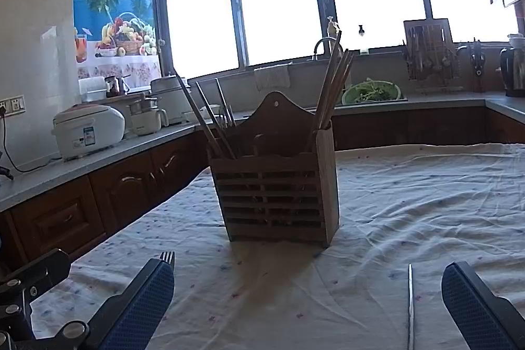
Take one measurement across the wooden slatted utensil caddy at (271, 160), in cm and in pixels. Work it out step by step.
Physical size ≈ 18.9 cm
Endpoints: (267, 94), (277, 239)
Apparent size = √((277 − 267)² + (239 − 94)²) = 145 px
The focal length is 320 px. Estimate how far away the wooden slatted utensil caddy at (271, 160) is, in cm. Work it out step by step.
Depth = focal length × physical size ÷ apparent size = 320 × 18.9 ÷ 145 = 41.7 cm
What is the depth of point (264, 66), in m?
2.150
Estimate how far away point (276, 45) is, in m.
2.154
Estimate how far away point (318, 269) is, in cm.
33.3
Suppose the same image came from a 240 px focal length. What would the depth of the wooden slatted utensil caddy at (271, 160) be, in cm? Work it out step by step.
Depth = focal length × physical size ÷ apparent size = 240 × 18.9 ÷ 145 = 31.3 cm
